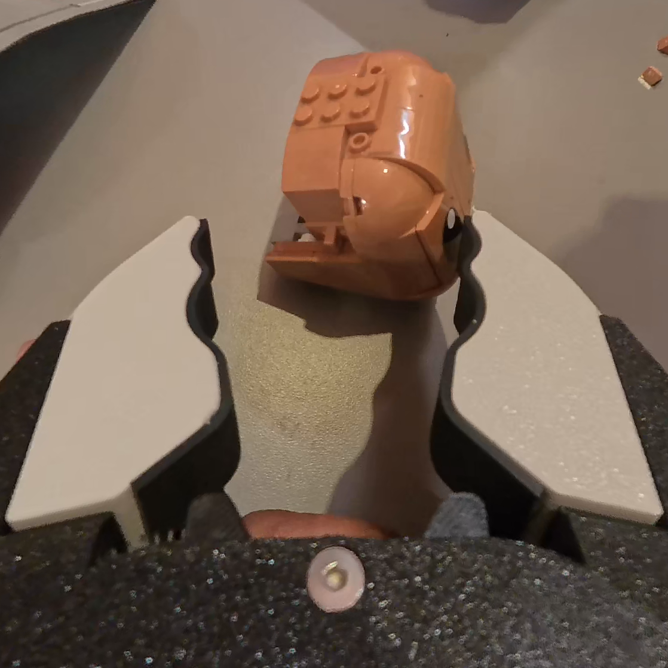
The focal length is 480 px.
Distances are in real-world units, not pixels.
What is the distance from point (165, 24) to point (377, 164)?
0.14m

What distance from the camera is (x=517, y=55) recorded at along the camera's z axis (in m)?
0.21

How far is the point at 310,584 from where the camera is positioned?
55mm

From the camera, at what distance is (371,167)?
0.364ft

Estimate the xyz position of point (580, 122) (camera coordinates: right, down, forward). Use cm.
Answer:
(11.3, -9.8, 20.5)

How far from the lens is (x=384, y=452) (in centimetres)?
15.7

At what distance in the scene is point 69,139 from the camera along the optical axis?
165 millimetres

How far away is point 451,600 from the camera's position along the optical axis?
54 millimetres

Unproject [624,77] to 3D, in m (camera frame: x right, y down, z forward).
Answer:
(0.144, -0.128, 0.217)

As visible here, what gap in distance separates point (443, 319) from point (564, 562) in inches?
4.72

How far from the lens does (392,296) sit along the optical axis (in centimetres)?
14.7

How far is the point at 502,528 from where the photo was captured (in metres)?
0.07

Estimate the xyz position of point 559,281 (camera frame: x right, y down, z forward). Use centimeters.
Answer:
(4.6, -1.2, 9.7)

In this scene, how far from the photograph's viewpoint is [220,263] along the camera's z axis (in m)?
0.16
